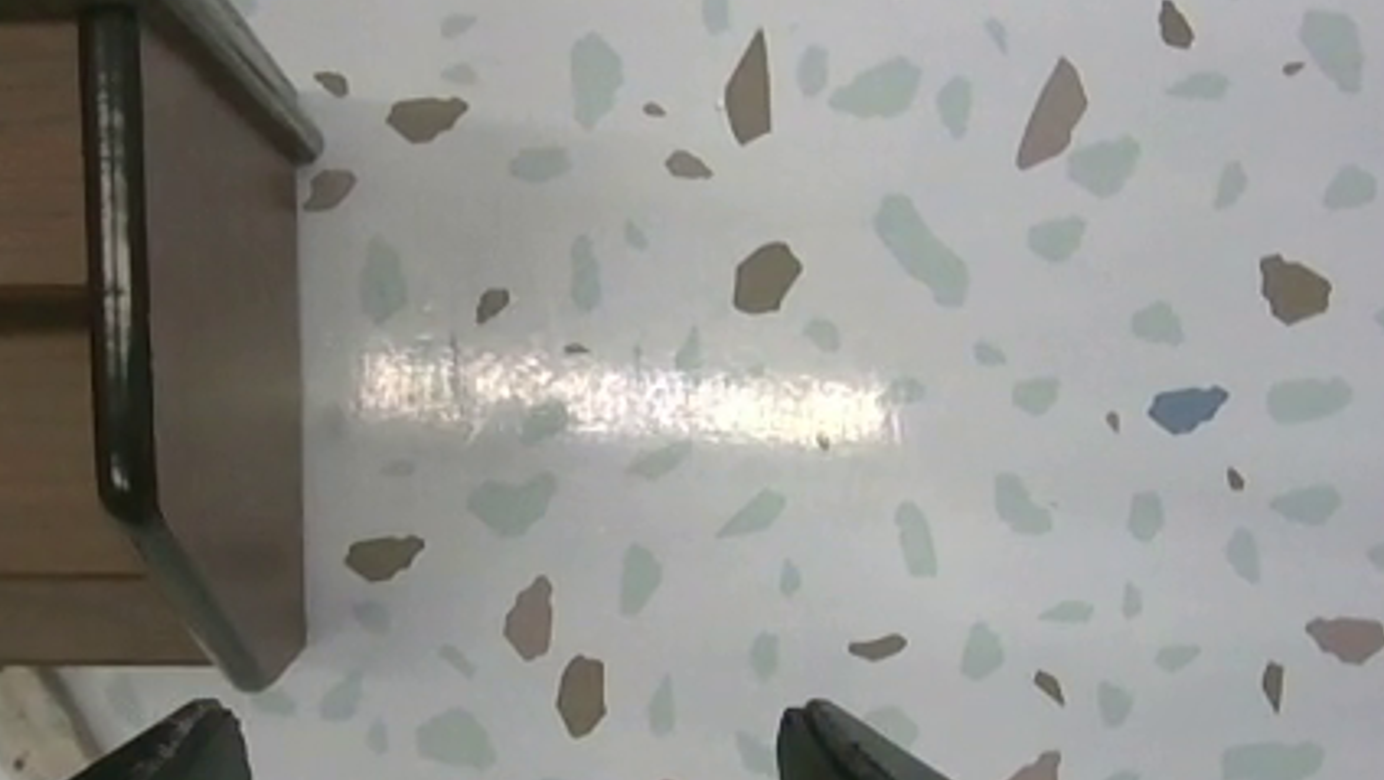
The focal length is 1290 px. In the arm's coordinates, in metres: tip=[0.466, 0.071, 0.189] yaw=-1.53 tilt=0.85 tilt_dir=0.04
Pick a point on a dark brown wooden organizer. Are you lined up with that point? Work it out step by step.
Dark brown wooden organizer: pixel (4, 435)
Where the gripper would land if lowered vertically: (512, 619)
Error right in the image ≈ -0.091 m
Error up in the image ≈ 0.039 m
Image right, in the arm's axes = (cos(yaw), sin(yaw)) = (cos(-1.53), sin(-1.53)) = (0.041, -0.999)
Image up, in the arm's axes = (-sin(yaw), cos(yaw)) = (0.999, 0.041)
Move = error right · image right + error up · image up = -0.091 · (0.041, -0.999) + 0.039 · (0.999, 0.041) = (0.035, 0.093) m
Goal = tip + move = (0.466, 0.071) + (0.035, 0.093) = (0.501, 0.164) m
Distance to move = √(0.035² + 0.093²) = 0.099 m
Lined up (within 0.02 m)? 0.099 ≥ 0.02, so no
